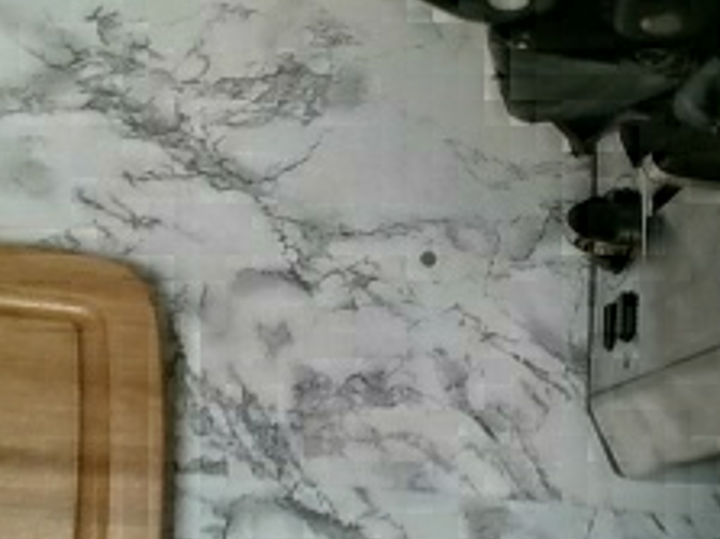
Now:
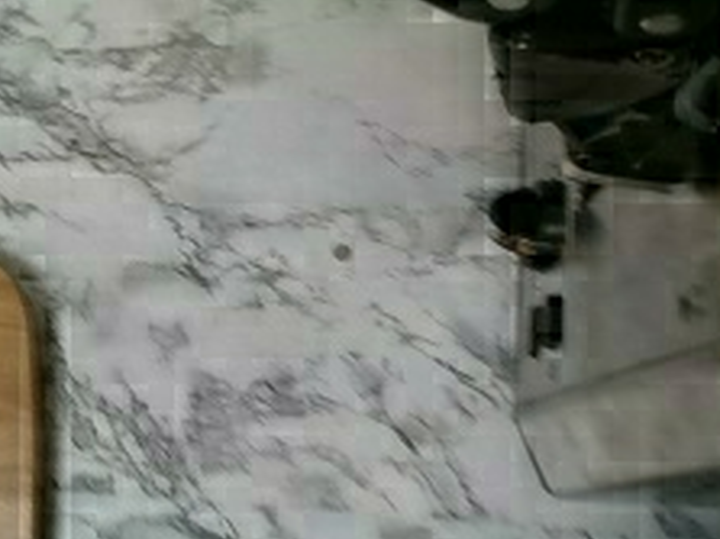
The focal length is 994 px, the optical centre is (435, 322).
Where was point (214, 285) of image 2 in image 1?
[315, 289]
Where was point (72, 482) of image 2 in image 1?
[191, 464]
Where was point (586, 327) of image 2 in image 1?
[658, 319]
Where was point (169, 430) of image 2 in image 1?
[275, 419]
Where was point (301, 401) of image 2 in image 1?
[392, 393]
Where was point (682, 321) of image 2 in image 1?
out of view
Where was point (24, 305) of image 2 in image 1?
[152, 305]
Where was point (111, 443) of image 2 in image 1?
[225, 430]
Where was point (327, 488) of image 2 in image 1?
[415, 472]
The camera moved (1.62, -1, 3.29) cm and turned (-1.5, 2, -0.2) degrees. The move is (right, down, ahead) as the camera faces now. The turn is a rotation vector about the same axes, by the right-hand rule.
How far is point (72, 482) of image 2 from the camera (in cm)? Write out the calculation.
Match in image 1: (191, 464)
Lens distortion: small
Corrected for the turn = (191, 464) rotated by (1.5, -2, 0.2) degrees = (154, 438)
Parallax in x = 154 − 72 = 82 px
Pixels from centre = 154 − 435 = -281 px
Depth = (focal length × move right − pixels from centre × move ahead) ÷ parallax = (994 × 1.62 − (-281) × 3.29) ÷ 82 = (1610.28 − (-924.49)) ÷ 82 = 2534.77 ÷ 82 = 30.9 cm
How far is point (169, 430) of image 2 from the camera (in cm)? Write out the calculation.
Match in image 1: (275, 419)
Lens distortion: small
Corrected for the turn = (275, 419) rotated by (1.5, -2, 0.2) degrees = (239, 393)
Parallax in x = 239 − 169 = 70 px
Pixels from centre = 239 − 435 = -196 px
Depth = (focal length × move right − pixels from centre × move ahead) ÷ parallax = (994 × 1.62 − (-196) × 3.29) ÷ 70 = (1610.28 − (-644.84)) ÷ 70 = 2255.12 ÷ 70 = 32.2 cm
